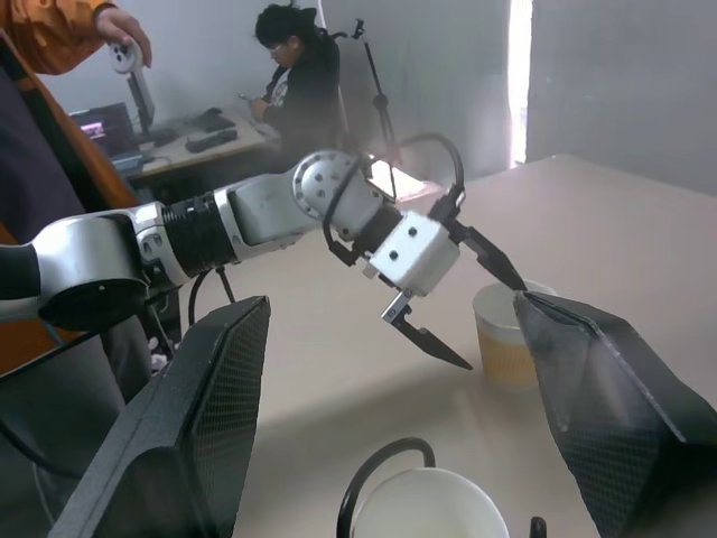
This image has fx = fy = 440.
When point (x=121, y=300) and point (x=556, y=426) are compared by distance to the camera, the closer is point (x=556, y=426).
In this image, point (x=242, y=234) is behind point (x=615, y=335) by roughly 0.257 m.
From the look of it, point (x=426, y=258) is 0.285 m from the camera.
Out of point (x=336, y=399) and point (x=91, y=223), closest to the camera is point (x=91, y=223).
